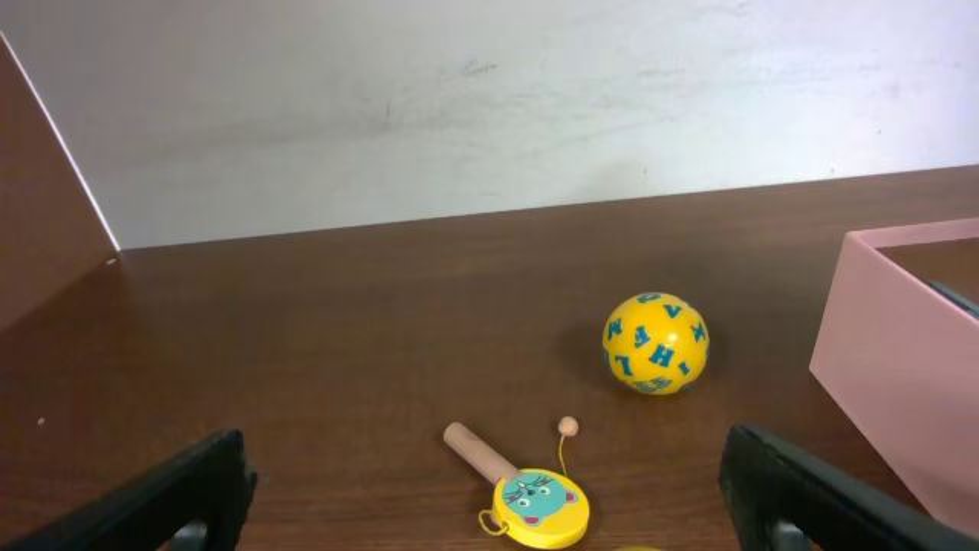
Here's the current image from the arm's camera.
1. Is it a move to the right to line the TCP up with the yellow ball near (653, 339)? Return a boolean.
True
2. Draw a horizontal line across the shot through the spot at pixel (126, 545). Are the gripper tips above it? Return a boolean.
True.
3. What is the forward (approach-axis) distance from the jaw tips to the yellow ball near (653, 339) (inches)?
7.7 in.
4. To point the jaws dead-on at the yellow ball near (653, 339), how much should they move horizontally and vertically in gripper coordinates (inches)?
Right 4.0 in and down 4.0 in.
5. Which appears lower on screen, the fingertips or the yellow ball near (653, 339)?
The fingertips.
